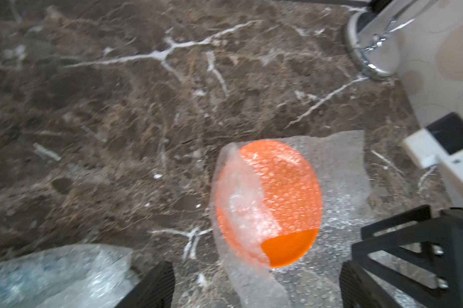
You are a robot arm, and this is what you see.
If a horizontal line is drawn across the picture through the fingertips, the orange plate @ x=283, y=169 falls above it.
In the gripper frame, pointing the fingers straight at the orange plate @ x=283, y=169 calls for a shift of 0.039 m right and 0.058 m down.
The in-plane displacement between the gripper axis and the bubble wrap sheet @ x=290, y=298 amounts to 0.044 m right and 0.184 m down.
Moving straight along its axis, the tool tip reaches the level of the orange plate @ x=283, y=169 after 0.188 m.
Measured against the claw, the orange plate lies right.
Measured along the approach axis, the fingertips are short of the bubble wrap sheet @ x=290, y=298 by 0.096 m.
